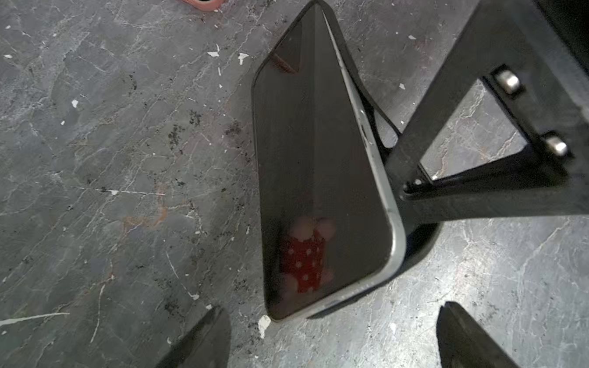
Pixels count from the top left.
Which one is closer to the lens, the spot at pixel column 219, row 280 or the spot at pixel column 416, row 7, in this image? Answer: The spot at pixel column 219, row 280 sits closer.
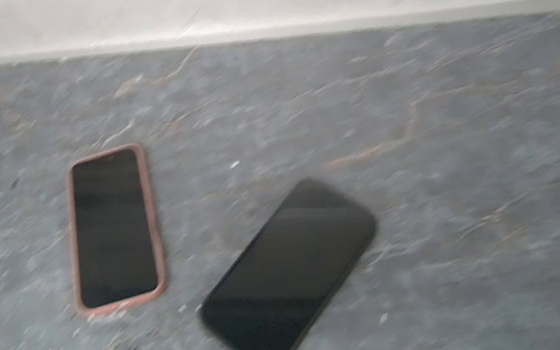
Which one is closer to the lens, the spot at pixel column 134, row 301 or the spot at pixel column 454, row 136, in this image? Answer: The spot at pixel column 134, row 301 sits closer.
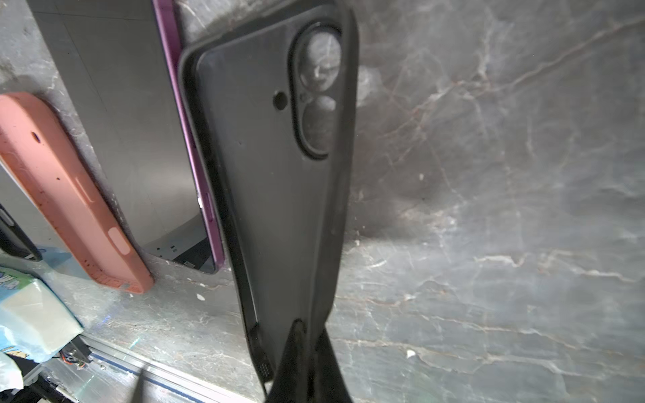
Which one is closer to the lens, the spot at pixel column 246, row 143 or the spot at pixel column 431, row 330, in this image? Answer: The spot at pixel column 246, row 143 sits closer.
